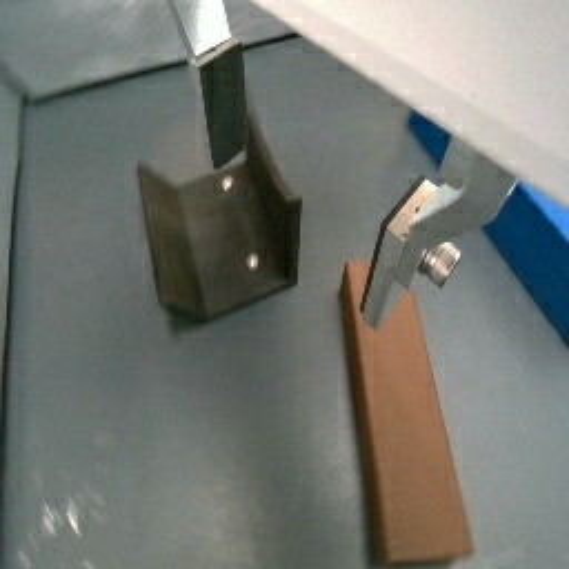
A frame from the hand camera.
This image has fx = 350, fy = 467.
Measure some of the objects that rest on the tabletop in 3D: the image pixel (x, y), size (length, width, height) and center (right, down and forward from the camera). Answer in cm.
- dark metal bracket: [225, 241], [11.6, 10.3, 6.3], [-5.9, -4.5, 28.4] cm

